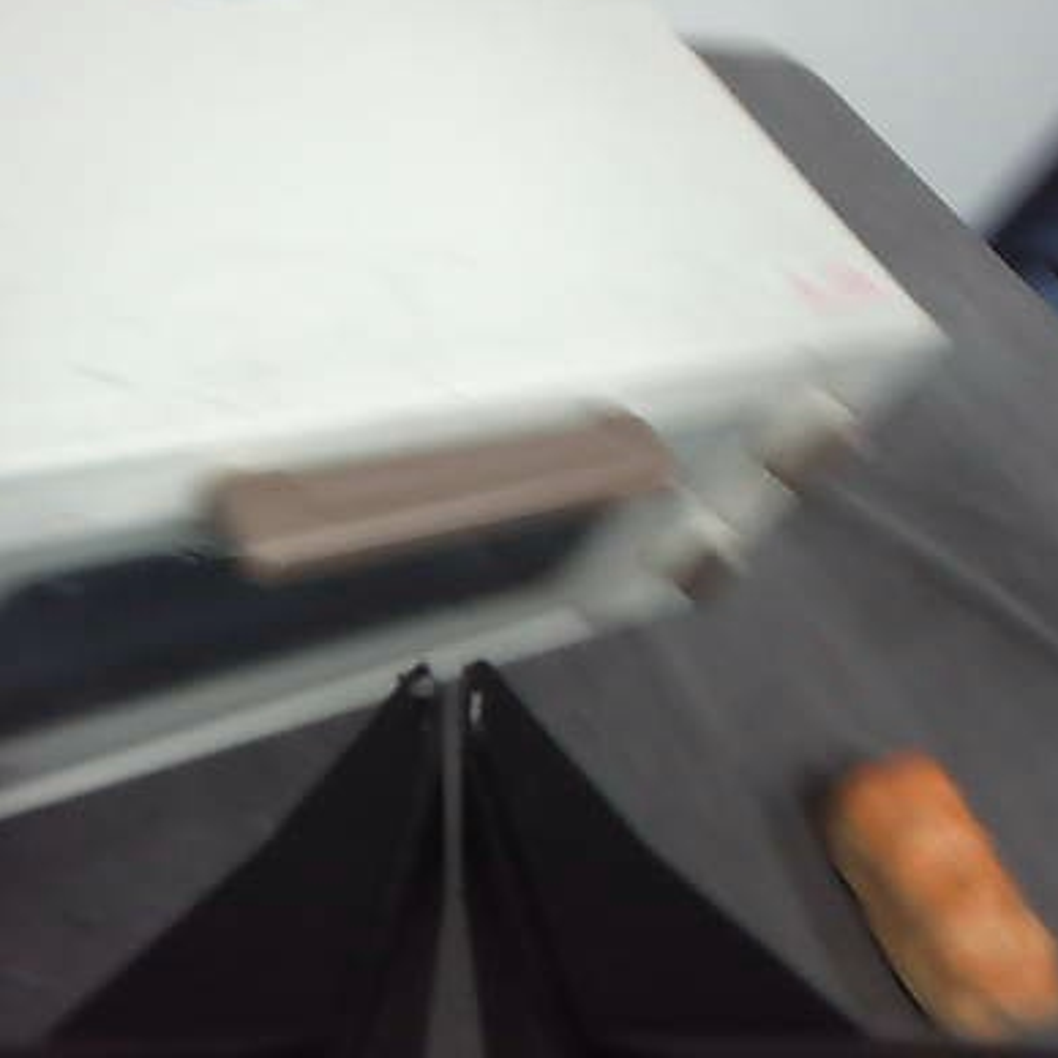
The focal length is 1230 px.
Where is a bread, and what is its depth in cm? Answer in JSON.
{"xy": [939, 890], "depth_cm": 49.1}
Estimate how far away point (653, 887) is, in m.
0.081
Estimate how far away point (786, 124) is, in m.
1.048
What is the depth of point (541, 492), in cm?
31.7
